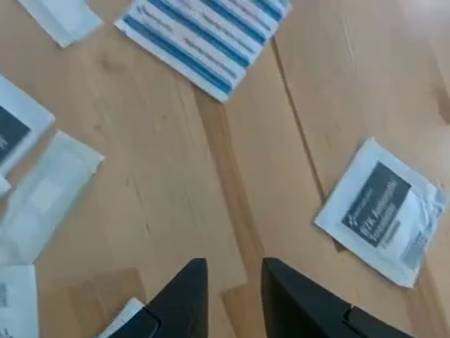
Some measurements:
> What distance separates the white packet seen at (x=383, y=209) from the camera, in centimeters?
18.1 cm
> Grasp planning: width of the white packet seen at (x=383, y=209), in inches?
2.0 in
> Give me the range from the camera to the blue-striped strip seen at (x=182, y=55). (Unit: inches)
6.9 in
